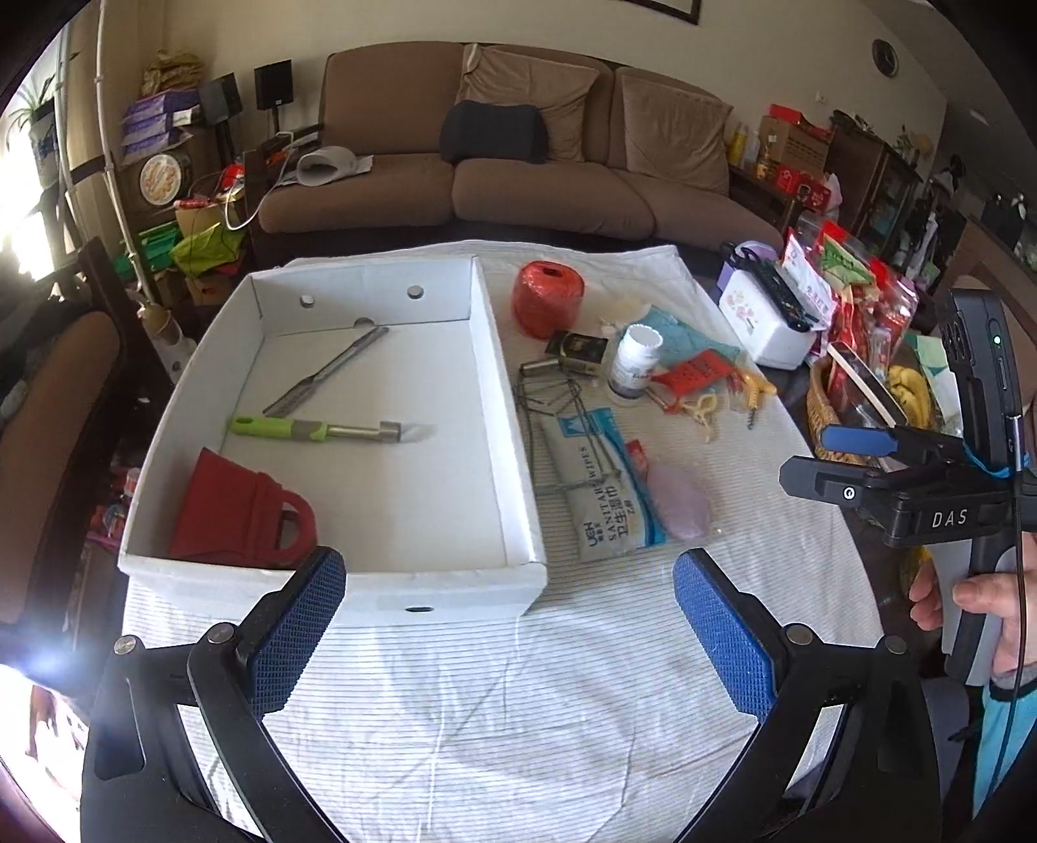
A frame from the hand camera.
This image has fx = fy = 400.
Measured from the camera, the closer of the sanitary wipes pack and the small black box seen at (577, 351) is the sanitary wipes pack.
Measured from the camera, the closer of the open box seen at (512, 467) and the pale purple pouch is the open box.
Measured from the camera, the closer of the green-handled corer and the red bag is the red bag.
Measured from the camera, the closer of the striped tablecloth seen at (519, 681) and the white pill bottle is the striped tablecloth.
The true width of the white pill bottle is 4.8cm.
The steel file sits 42.2cm from the camera.
